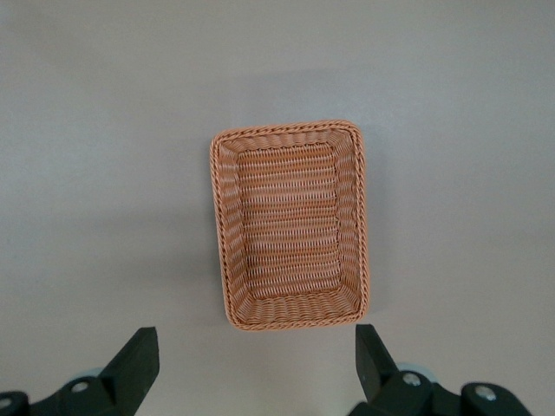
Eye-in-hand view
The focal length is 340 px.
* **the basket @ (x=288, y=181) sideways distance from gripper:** Right 3.0 centimeters
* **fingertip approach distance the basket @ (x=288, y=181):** 43.7 centimeters
